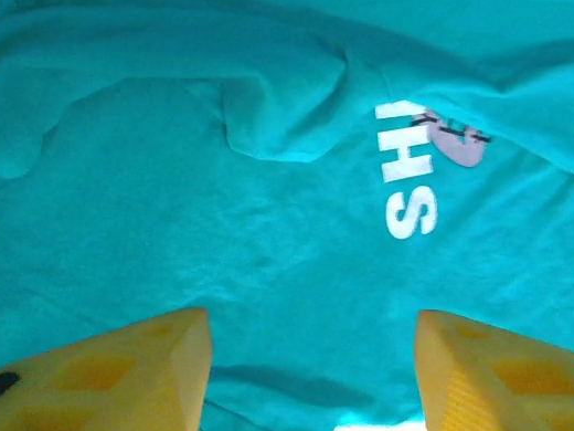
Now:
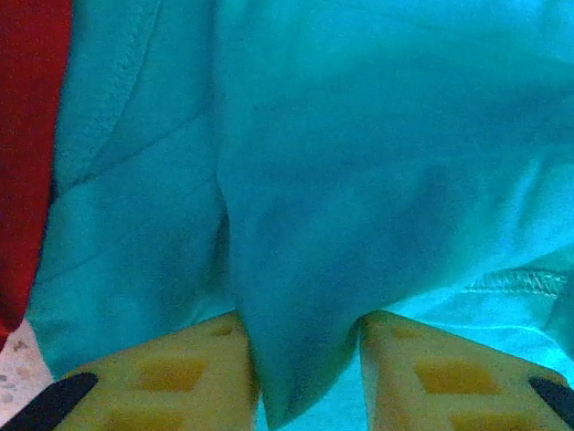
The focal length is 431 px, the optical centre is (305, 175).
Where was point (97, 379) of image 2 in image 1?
on the gripper
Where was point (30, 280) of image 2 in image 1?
out of view
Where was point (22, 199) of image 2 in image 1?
out of view
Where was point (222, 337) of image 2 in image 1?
on the gripper
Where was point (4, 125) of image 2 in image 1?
out of view
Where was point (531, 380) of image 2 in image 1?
on the gripper
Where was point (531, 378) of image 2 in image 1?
on the gripper
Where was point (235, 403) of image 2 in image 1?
on the gripper
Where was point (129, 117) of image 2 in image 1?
out of view
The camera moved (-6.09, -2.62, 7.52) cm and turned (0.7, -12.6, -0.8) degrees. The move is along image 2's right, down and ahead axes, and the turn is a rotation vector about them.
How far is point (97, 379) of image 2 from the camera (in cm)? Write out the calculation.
Same point in image 1: it moves with the camera, so can't triangulate
Depth by eye ≈ 6.3 cm
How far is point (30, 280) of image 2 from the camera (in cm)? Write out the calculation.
Same point in image 1: out of view, so can't triangulate
Depth by eye ≈ 9.3 cm
